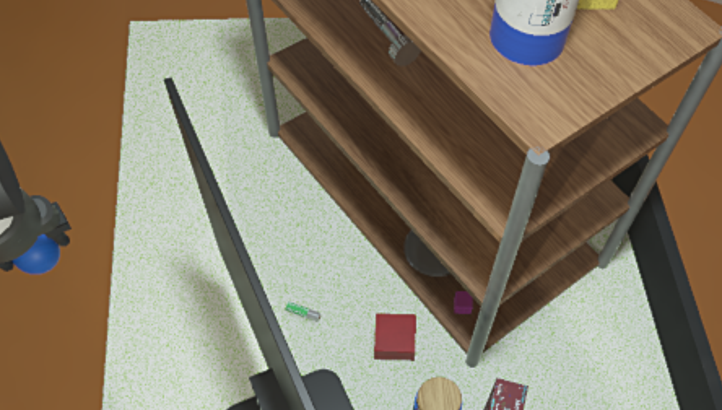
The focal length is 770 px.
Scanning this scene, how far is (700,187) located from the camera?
2.270m

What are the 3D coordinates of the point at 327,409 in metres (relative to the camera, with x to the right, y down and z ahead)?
(-0.045, 0.278, 1.052)

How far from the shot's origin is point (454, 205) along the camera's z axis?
1038 millimetres

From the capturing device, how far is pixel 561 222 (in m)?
1.024

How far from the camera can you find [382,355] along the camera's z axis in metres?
1.086

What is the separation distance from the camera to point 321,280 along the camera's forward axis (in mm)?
1171

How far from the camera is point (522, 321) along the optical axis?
112.2cm

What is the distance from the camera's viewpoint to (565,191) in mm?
858

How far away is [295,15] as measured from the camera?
100.1cm

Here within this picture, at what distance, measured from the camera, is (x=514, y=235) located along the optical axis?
781 millimetres

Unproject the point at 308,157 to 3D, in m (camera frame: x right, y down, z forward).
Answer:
(-0.083, -0.076, 1.281)

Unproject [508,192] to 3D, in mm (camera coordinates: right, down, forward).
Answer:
(165, -14, 856)
